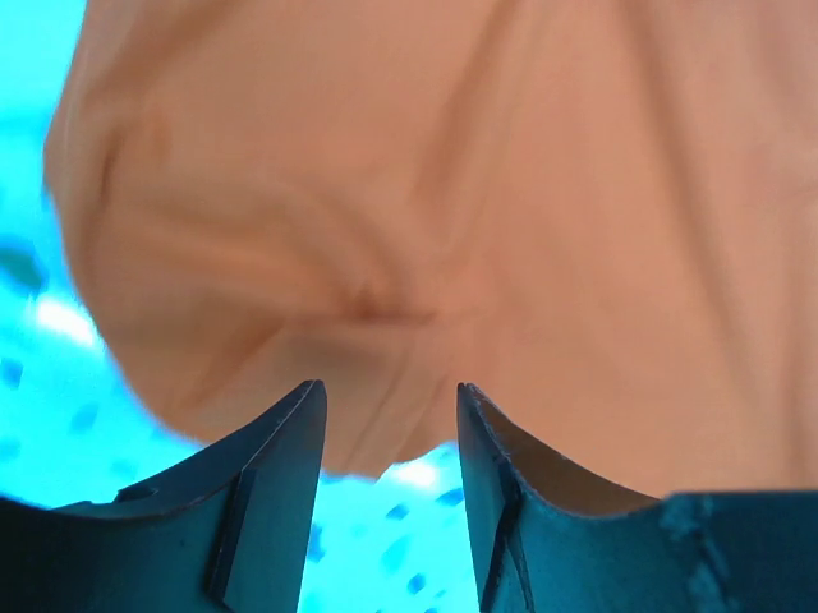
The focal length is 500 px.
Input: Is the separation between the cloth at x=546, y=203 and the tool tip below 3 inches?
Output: no
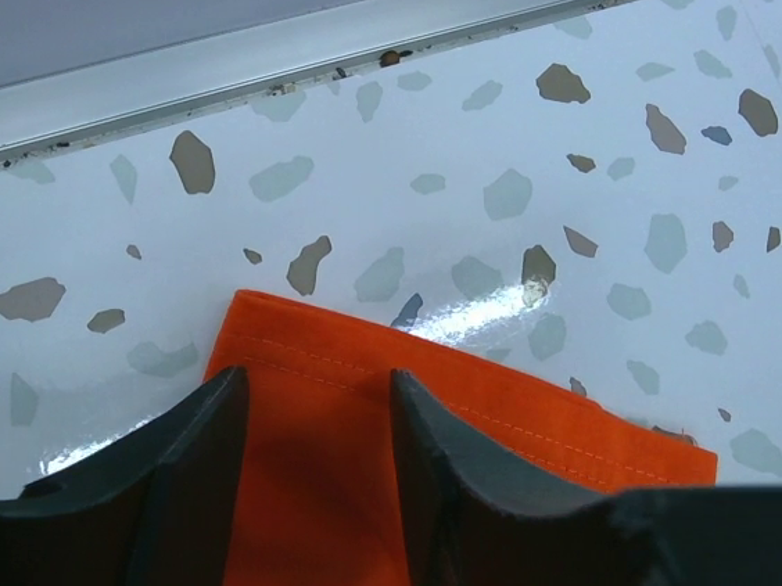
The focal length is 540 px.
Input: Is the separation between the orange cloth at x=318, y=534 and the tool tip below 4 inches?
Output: yes
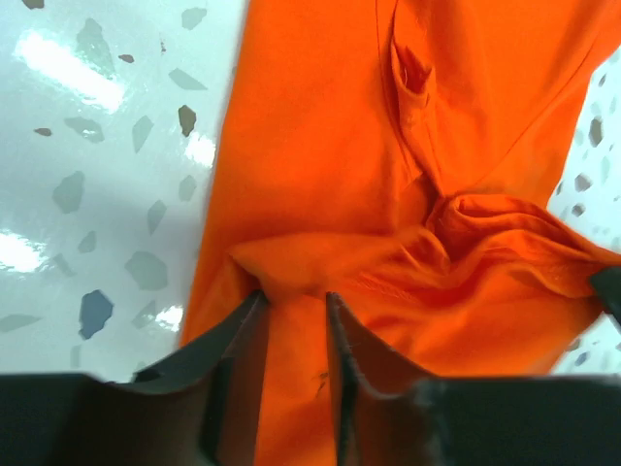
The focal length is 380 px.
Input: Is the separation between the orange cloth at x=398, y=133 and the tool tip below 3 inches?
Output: no
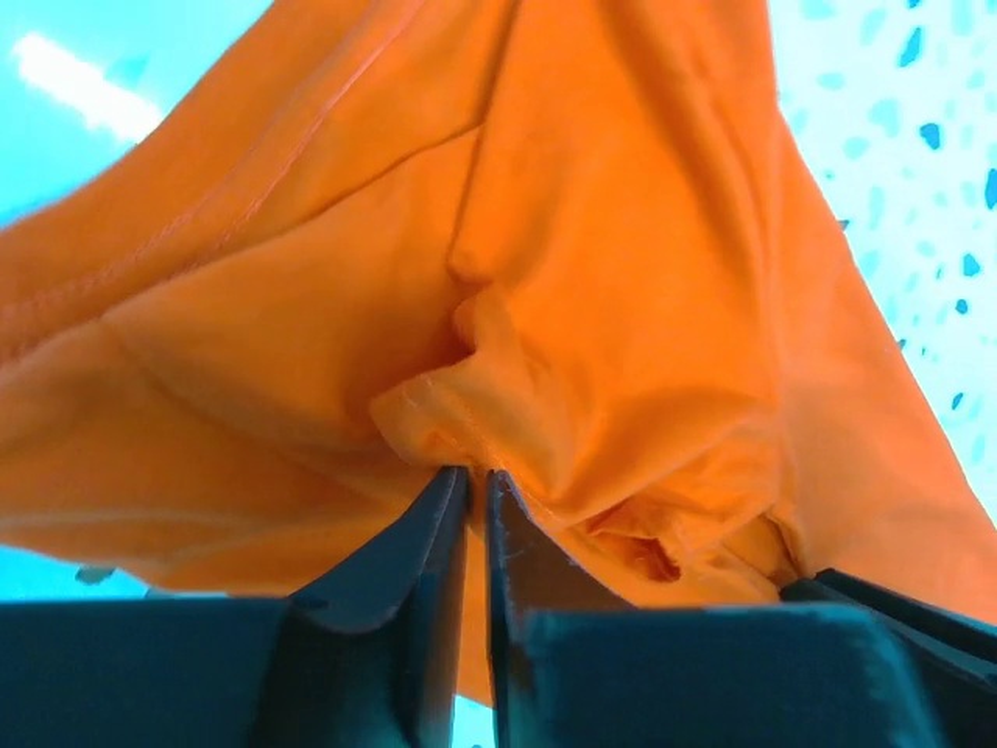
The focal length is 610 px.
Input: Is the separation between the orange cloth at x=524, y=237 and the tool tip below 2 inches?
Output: no
